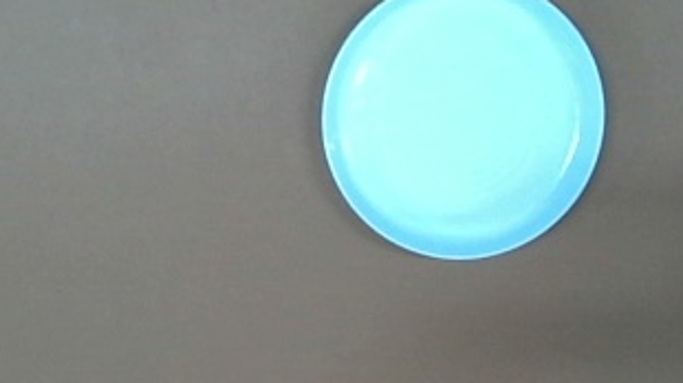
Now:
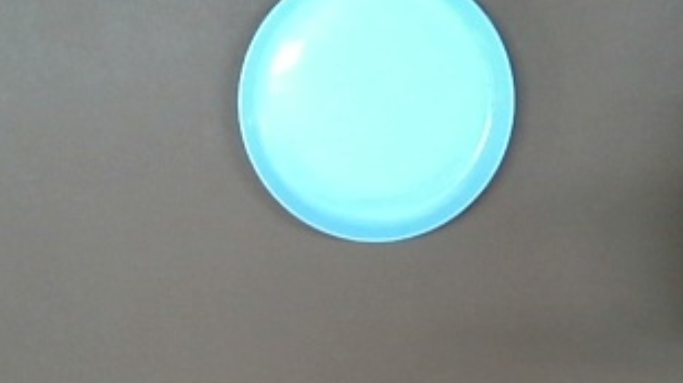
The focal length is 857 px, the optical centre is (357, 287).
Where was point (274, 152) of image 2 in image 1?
[357, 169]
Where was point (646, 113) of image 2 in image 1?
out of view
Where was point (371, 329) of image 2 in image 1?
[454, 346]
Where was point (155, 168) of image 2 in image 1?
[235, 186]
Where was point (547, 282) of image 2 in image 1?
[634, 297]
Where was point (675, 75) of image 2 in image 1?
out of view
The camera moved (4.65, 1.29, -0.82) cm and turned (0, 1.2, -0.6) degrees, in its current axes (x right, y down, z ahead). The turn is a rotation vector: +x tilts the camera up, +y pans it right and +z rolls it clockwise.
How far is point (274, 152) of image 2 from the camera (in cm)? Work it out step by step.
Match in image 1: (357, 169)
Lens distortion: small
Without the rotation = (357, 169) rotated by (0, -1.2, 0.6) degrees = (340, 169)
Shift in x = 340 − 274 = 66 px
Pixels from centre = 340 − 357 = -17 px
Depth = (focal length × move right − pixels from centre × move ahead) / shift = (857 × 4.65 − (-17) × (-0.82)) / 66 = (3985.05 − 13.94) / 66 = 3971.11 / 66 = 60.2 cm
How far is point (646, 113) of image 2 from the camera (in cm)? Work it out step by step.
Match in image 1: out of view, so can't triangulate
Depth ≈ 58.9 cm
